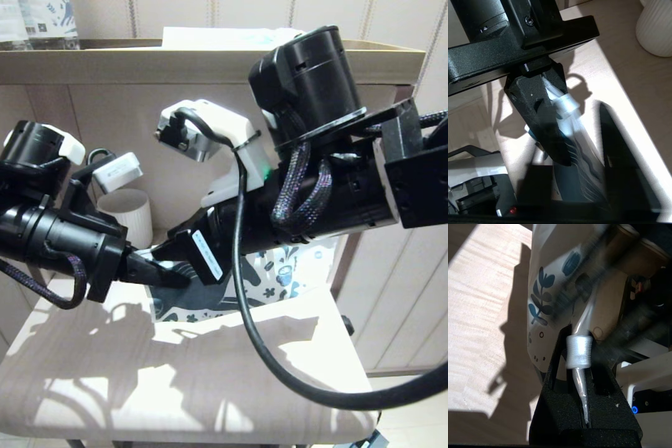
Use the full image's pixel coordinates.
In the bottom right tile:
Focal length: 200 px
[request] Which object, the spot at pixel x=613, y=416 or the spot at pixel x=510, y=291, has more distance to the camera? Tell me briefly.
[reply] My answer is the spot at pixel x=510, y=291.
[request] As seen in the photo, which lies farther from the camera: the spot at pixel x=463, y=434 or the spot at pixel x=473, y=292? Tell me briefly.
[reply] The spot at pixel x=473, y=292.
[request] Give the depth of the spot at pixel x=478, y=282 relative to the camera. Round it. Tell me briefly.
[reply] Close to 10 inches.
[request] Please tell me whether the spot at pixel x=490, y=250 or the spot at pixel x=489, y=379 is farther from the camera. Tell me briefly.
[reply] The spot at pixel x=490, y=250 is further.
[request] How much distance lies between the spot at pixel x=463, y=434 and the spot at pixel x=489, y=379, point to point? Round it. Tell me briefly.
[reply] They're about 2 inches apart.
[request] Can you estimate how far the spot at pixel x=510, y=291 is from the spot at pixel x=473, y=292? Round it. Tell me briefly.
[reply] About 2 inches, straight-line.
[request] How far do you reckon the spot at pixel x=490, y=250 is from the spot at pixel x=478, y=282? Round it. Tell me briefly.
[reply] Just about 2 inches.
